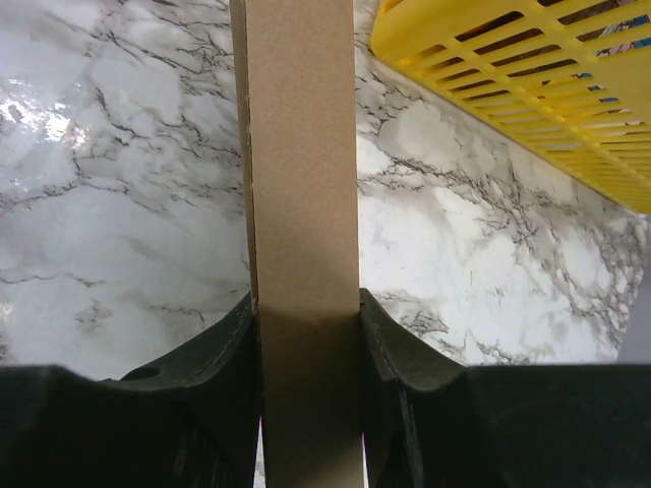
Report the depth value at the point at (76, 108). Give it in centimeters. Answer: 18.8
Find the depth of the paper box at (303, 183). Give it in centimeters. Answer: 10.6
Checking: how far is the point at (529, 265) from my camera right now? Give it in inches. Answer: 14.7
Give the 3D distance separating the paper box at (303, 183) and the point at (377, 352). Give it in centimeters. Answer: 4.7
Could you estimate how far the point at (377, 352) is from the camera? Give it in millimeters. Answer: 92
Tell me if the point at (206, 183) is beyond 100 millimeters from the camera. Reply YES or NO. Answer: YES
